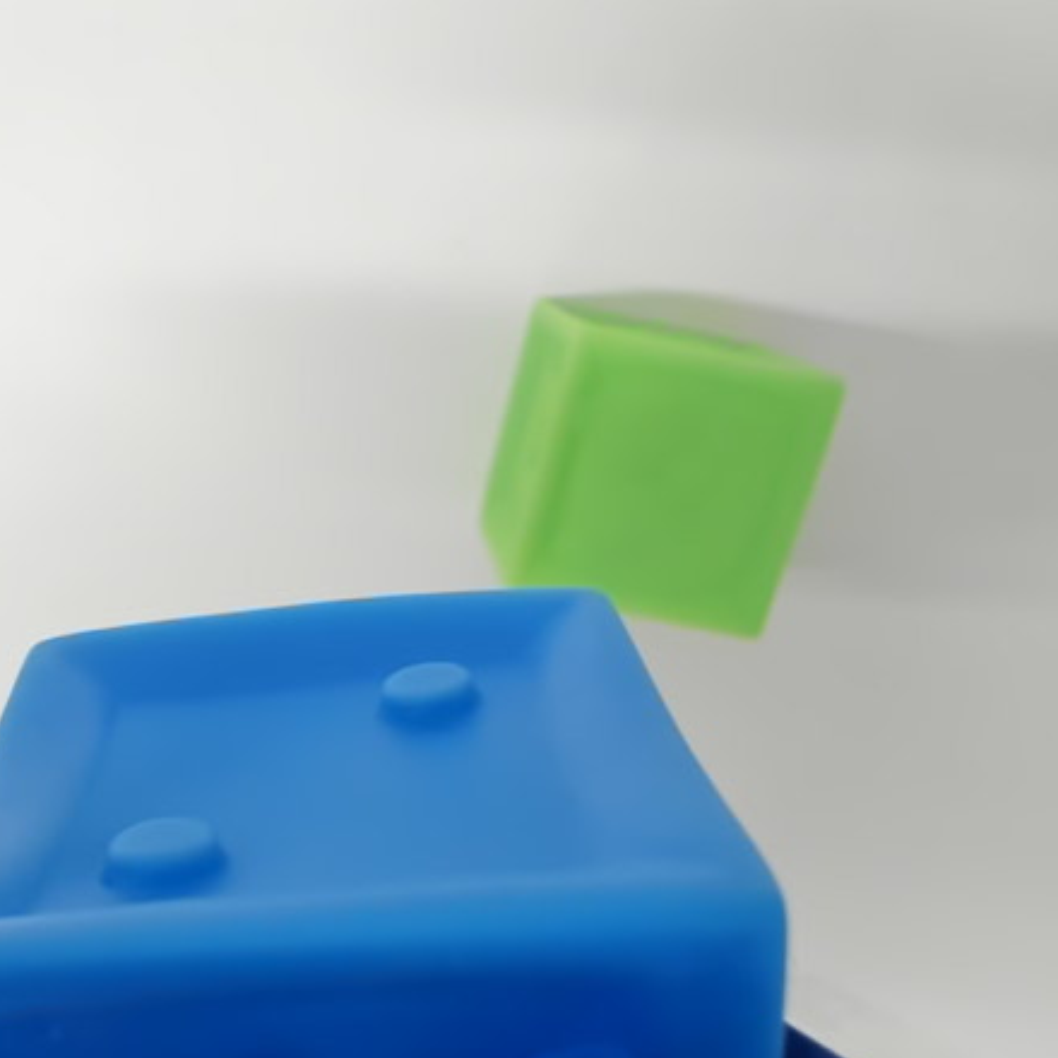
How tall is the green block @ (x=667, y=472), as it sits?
~5.3 cm
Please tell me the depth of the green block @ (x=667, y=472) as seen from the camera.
~23.8 cm
